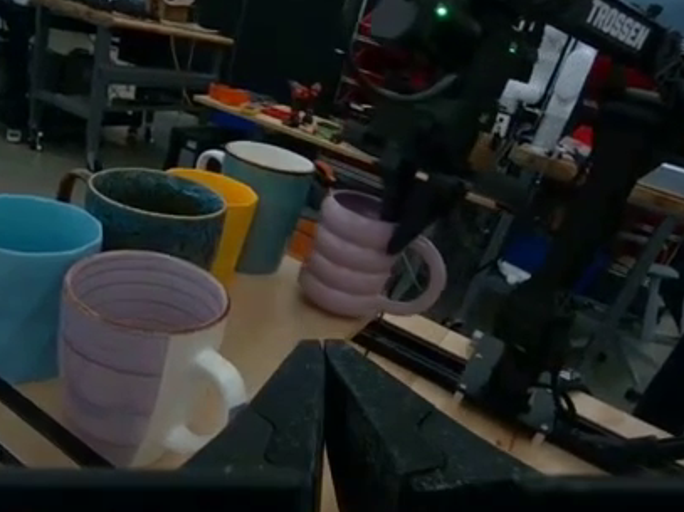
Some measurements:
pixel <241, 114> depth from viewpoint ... 326 cm
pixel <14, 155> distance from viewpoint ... 345 cm
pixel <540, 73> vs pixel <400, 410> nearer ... Pixel <400, 410>
